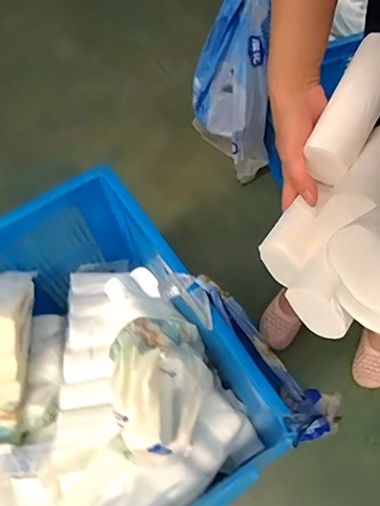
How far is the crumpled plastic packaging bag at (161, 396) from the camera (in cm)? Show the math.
Endpoints: (161, 319), (161, 455)
Physical size ≈ 21.0 cm
Apparent size = 455 - 319 = 136 px
Focal length ≈ 440 px
Depth = focal length · physical size / apparent size = 440 · 21.0 / 136 = 67.9 cm
